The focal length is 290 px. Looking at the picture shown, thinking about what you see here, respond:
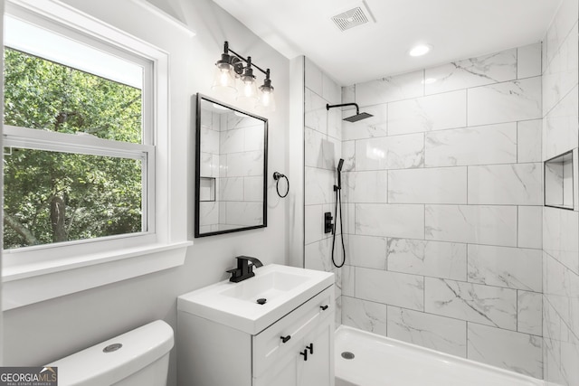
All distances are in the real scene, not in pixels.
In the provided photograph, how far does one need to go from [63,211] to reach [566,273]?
2.39 m

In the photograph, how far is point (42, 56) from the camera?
1.12 m

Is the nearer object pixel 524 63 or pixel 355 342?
pixel 524 63

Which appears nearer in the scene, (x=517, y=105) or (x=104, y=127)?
(x=104, y=127)

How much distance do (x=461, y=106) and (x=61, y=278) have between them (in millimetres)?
2688

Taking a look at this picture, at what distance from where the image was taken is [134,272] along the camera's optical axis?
4.09 feet

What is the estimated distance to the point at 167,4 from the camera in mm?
1396

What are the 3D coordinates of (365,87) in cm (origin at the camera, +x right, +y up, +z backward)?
(72, 99, -273)

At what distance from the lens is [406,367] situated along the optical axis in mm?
2273

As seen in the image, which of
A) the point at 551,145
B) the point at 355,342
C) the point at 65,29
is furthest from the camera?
the point at 355,342

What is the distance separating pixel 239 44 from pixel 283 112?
0.57 metres

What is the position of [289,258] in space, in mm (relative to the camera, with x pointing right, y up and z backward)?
(4, -512, -2260)

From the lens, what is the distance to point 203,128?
1587mm

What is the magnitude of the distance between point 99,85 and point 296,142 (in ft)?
4.26

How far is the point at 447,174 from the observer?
2342 millimetres

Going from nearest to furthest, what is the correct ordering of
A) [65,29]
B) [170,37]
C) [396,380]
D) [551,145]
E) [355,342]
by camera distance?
[65,29] < [170,37] < [551,145] < [396,380] < [355,342]

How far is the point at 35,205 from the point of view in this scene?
1088 mm

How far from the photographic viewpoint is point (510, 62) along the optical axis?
214cm

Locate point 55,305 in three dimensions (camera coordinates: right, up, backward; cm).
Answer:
(-84, -40, -104)

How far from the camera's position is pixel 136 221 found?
1387mm

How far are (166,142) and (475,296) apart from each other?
2.43 m

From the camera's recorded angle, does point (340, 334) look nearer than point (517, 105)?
No

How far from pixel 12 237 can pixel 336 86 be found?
2559 millimetres
